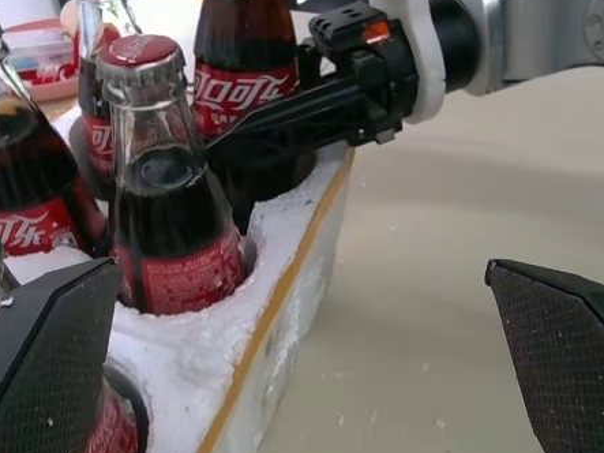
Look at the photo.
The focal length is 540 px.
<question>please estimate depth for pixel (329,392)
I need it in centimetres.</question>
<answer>28 cm</answer>
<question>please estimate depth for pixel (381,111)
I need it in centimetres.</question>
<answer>25 cm</answer>
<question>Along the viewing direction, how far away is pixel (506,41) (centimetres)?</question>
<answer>26 cm</answer>
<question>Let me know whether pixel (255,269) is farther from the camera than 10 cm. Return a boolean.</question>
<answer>true</answer>
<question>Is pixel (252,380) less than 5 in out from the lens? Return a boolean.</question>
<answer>false</answer>
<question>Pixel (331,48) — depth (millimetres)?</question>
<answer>246 mm</answer>
